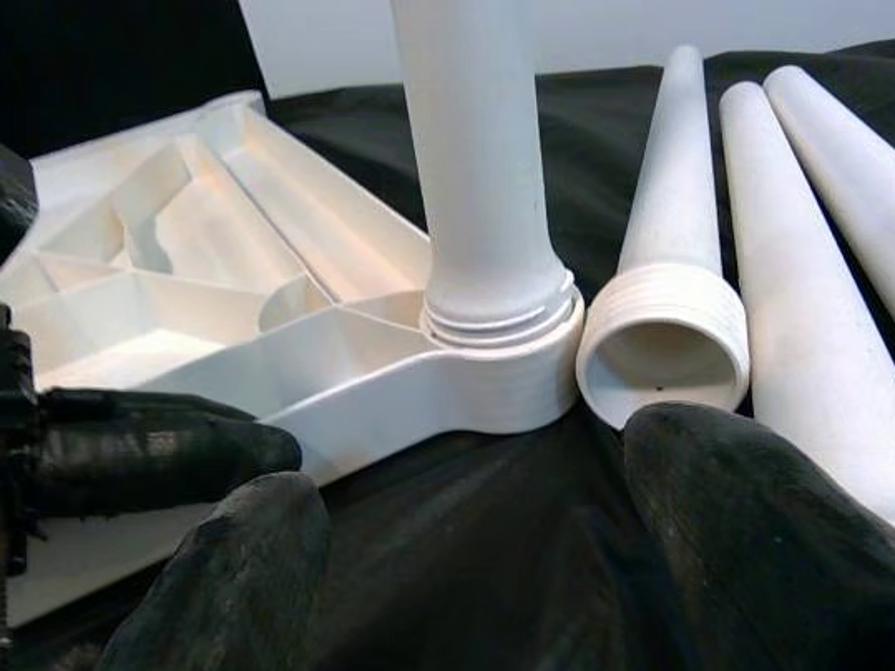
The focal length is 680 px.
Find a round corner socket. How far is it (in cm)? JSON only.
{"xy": [656, 316], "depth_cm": 20.1}
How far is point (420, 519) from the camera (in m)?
0.223
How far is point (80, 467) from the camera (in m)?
0.160
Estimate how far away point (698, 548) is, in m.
0.079
